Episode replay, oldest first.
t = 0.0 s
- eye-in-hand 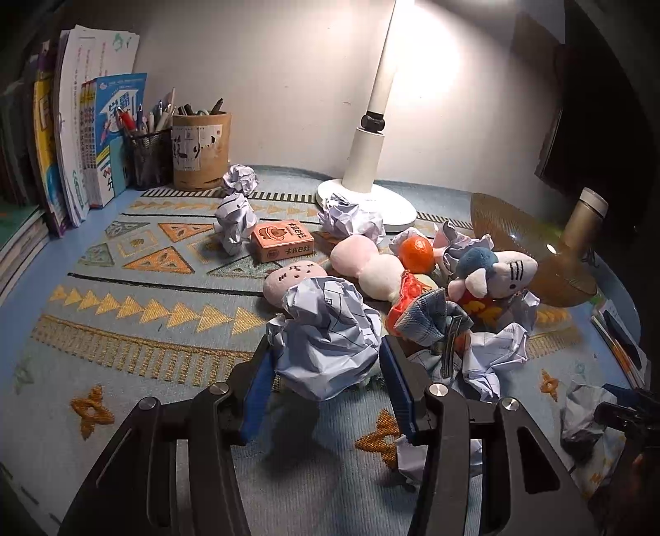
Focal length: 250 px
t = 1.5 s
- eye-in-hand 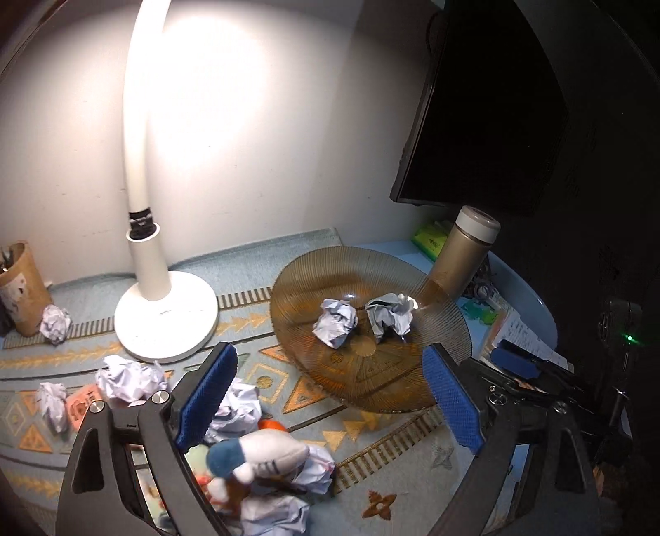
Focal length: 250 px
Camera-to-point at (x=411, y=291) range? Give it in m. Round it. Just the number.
0.40
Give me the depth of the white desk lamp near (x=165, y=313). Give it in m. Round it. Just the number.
0.28
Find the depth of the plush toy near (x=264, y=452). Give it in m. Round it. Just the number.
0.14
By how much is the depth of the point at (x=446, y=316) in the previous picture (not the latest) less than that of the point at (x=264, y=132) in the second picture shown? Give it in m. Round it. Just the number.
0.15
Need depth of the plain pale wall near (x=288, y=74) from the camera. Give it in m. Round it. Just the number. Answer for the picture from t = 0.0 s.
0.31
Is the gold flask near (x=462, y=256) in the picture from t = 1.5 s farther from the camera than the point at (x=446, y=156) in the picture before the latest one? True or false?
false
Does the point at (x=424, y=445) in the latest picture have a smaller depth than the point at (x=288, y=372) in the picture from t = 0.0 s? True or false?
false
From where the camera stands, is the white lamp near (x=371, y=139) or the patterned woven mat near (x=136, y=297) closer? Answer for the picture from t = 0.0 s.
patterned woven mat
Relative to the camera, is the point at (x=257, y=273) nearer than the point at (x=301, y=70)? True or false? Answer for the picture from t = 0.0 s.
true
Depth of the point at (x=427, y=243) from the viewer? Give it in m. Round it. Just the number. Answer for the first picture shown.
0.23
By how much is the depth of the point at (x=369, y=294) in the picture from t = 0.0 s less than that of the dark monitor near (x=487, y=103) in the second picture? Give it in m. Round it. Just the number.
0.07
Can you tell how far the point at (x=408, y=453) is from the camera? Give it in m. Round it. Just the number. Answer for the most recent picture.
0.23
